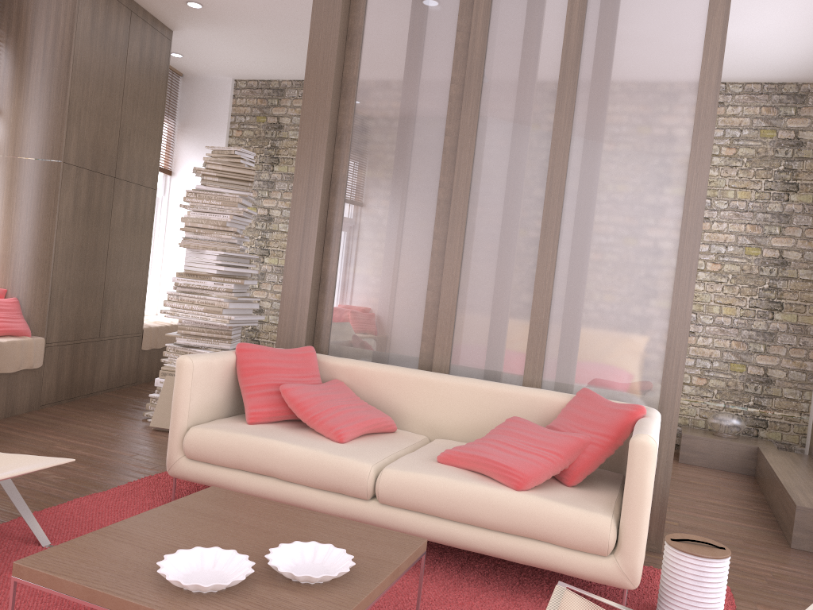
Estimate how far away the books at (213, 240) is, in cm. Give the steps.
Opposite edges: (182, 239), (244, 242)
True size ≈ 47.2 cm
Size in the image = √((244 - 182)² + (242 - 239)²) = 62 px
Focal length ≈ 700 px
Distance = focal length × true size / size in the image = 700 × 47.2 / 62 = 532.9 cm
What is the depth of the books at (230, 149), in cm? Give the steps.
Opposite edges: (205, 148), (252, 151)
True size ≈ 35.5 cm
Size in the image = √((252 - 205)² + (151 - 148)²) = 47 px
Distance = focal length × true size / size in the image = 700 × 35.5 / 47 = 528.7 cm
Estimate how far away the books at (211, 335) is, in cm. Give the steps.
Opposite edges: (173, 334), (241, 336)
True size ≈ 51.2 cm
Size in the image = √((241 - 173)² + (336 - 334)²) = 68 px
Distance = focal length × true size / size in the image = 700 × 51.2 / 68 = 527.1 cm
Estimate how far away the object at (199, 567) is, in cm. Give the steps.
Opposite edges: (159, 568), (253, 571)
True size ≈ 24.5 cm
Size in the image = √((253 - 159)² + (571 - 568)²) = 94 px
Distance = focal length × true size / size in the image = 700 × 24.5 / 94 = 182.4 cm
